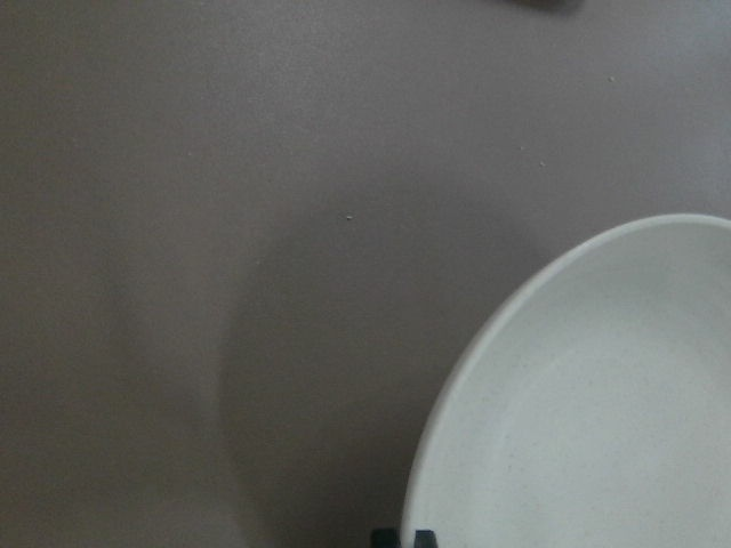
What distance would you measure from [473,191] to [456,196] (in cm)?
1.1

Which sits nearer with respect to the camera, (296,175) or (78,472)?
(78,472)

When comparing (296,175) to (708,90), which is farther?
(708,90)

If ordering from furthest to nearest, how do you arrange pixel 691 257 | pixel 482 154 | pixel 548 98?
pixel 548 98 → pixel 482 154 → pixel 691 257

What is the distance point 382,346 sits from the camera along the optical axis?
0.220m

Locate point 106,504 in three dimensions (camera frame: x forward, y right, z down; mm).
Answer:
(170, -83, 73)

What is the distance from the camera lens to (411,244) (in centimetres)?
23.6

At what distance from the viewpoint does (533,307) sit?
177mm

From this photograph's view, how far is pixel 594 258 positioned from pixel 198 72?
0.533 feet

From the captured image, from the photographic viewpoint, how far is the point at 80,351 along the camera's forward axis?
0.568 feet

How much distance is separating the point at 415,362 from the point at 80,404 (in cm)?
12.6

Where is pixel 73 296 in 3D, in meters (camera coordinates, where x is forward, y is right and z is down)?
(0.175, -0.096, 0.006)

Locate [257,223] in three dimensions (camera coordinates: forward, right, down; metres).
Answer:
(0.207, -0.042, -0.021)

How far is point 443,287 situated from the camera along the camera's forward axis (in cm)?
23.9

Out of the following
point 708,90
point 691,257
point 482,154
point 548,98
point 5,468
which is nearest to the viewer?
point 5,468

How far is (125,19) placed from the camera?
0.197 metres

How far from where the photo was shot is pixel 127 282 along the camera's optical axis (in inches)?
7.20

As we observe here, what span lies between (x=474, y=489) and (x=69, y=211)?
164mm

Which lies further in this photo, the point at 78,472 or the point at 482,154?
the point at 482,154

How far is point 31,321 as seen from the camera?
0.168 meters

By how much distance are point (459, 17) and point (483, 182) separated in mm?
88

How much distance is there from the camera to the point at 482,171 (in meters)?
0.262

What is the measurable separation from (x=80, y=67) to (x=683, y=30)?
14.85 inches
